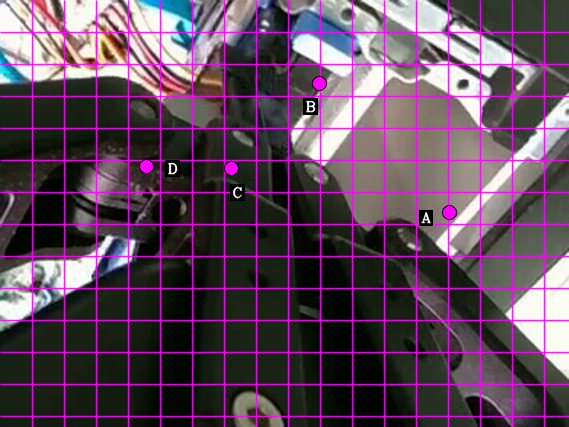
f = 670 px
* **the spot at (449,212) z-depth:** 217 millimeters
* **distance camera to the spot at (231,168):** 112 millimeters
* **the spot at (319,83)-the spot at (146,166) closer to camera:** the spot at (146,166)
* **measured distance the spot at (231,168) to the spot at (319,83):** 76 millimeters
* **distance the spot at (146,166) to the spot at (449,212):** 131 millimeters
